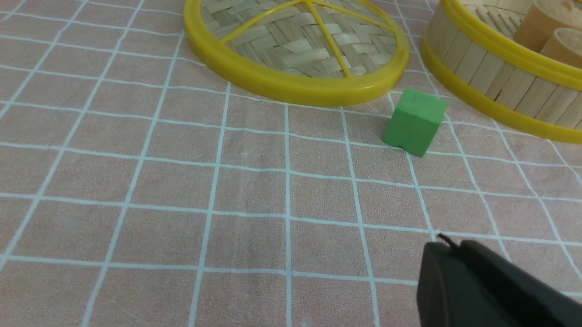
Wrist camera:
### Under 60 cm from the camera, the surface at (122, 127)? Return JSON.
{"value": true}

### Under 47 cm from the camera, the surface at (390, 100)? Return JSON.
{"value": true}

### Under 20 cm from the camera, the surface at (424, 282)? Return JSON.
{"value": true}

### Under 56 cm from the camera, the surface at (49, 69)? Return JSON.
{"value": true}

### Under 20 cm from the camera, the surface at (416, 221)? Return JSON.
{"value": false}

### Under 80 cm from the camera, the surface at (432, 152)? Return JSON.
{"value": true}

